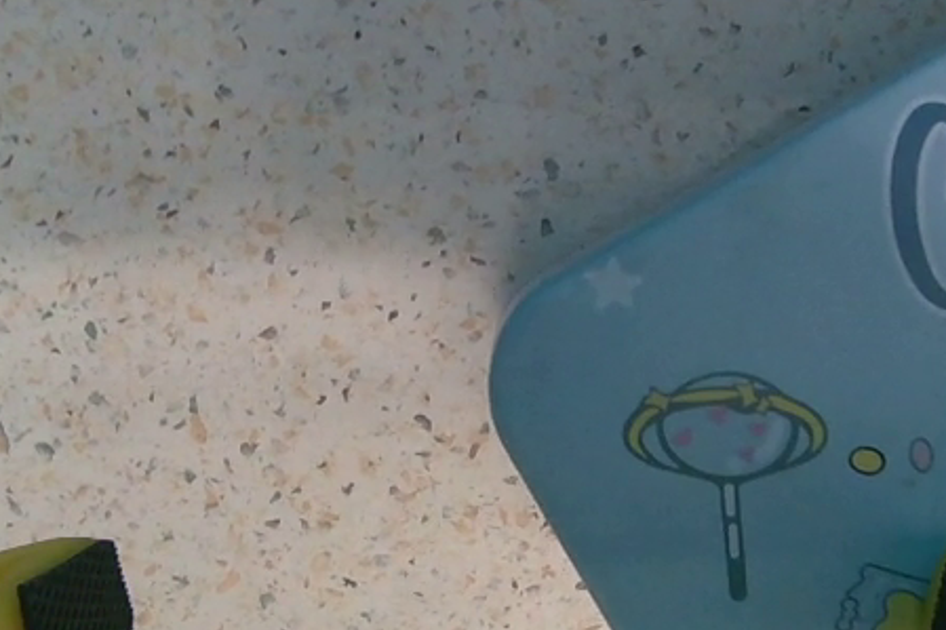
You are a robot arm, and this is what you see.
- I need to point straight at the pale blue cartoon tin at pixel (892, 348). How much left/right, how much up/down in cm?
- Right: 4.8 centimetres / up: 1.7 centimetres
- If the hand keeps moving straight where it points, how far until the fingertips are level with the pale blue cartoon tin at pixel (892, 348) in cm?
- 2.5 centimetres
